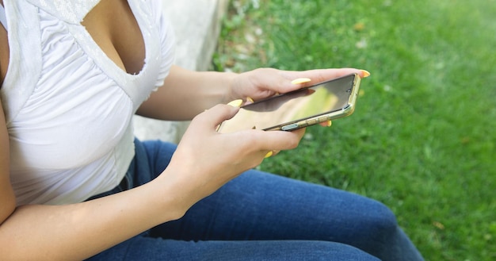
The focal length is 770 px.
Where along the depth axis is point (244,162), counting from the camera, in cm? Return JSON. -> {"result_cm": 70.2}
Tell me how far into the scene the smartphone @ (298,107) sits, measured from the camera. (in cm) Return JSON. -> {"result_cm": 77.4}
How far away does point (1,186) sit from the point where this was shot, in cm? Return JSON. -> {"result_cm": 66.0}
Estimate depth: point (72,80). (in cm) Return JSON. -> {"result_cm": 68.7}
